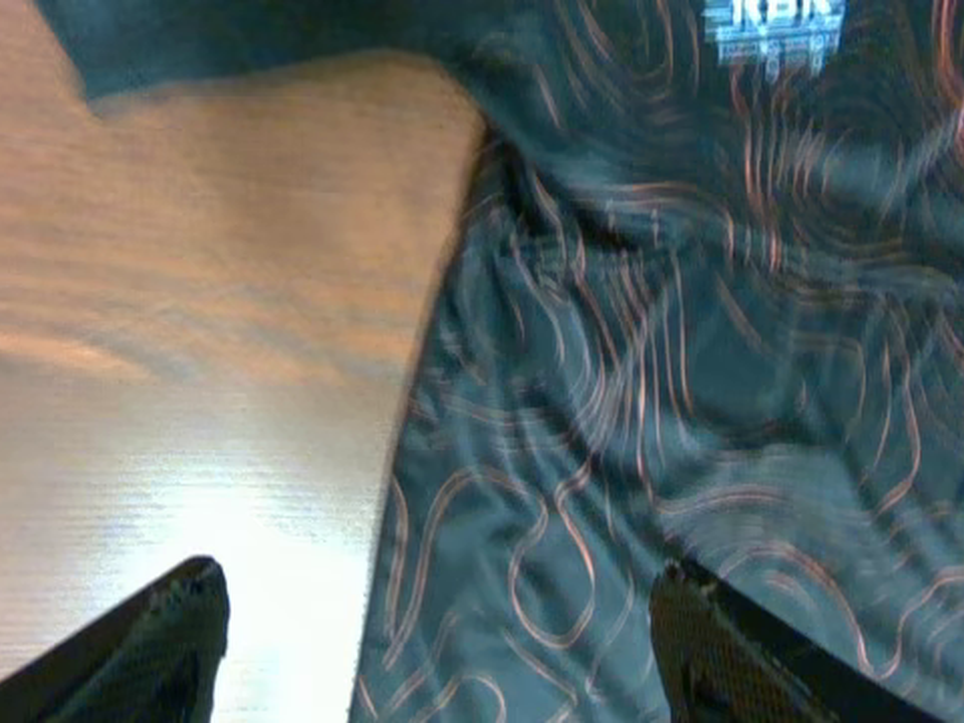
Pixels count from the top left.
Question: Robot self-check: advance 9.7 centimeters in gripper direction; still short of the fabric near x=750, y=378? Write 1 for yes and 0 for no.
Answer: 1

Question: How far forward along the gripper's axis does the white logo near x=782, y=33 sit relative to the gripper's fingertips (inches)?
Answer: about 9.7 inches

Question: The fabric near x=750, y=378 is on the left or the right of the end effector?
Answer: right

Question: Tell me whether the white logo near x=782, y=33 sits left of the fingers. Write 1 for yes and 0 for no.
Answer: 0

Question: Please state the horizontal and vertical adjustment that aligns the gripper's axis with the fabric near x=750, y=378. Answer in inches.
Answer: 5.4 inches right and 2.5 inches down

